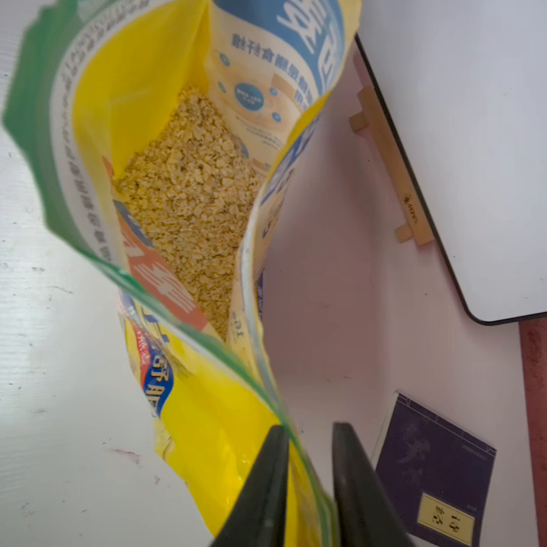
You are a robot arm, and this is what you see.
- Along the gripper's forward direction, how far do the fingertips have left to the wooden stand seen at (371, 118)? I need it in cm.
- 34.8 cm
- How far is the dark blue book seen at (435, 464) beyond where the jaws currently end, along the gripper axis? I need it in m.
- 0.186 m
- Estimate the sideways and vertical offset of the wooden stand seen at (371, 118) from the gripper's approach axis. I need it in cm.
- right by 7.5 cm / up by 7.2 cm
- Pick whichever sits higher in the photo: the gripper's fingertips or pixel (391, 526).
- the gripper's fingertips
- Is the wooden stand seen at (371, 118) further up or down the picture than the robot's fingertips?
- up
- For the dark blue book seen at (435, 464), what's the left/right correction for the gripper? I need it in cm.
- right by 16.2 cm
